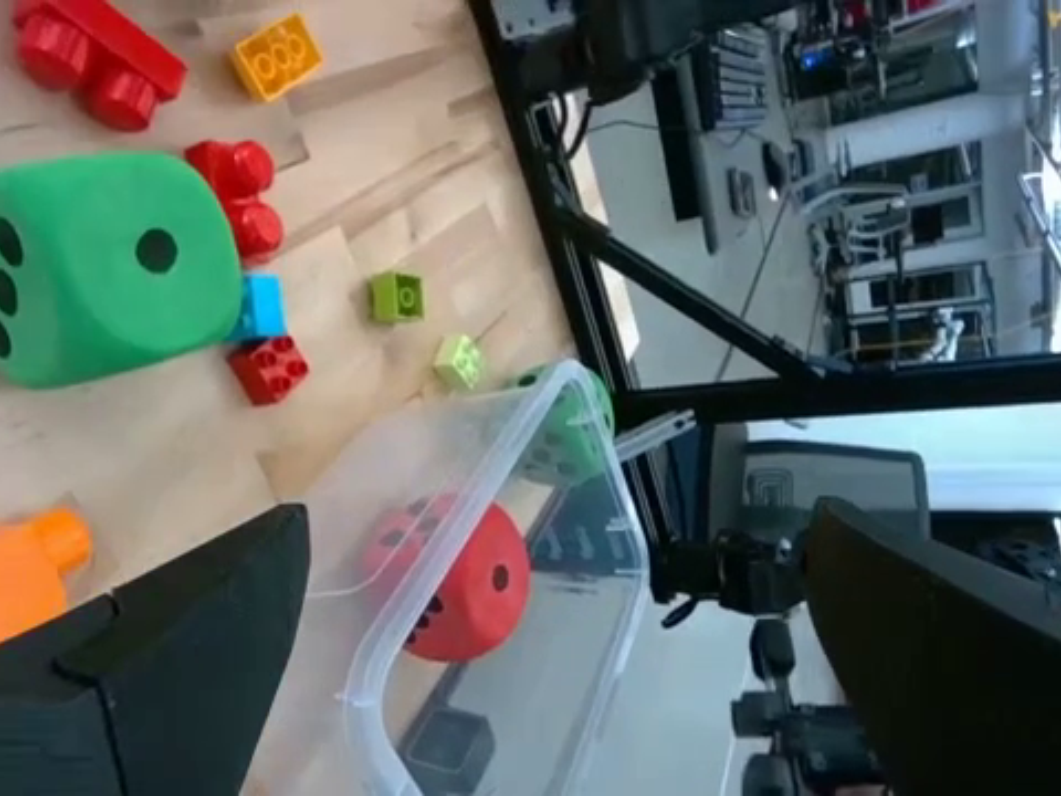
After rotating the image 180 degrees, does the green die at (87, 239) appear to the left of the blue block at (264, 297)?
No
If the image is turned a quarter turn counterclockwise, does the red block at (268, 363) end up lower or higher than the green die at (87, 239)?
Higher
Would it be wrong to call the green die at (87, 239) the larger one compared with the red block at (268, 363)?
No
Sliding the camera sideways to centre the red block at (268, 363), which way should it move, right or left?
Left
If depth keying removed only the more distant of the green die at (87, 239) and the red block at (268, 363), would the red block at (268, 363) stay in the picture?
No
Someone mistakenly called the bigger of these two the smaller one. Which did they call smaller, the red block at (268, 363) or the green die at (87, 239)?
The green die
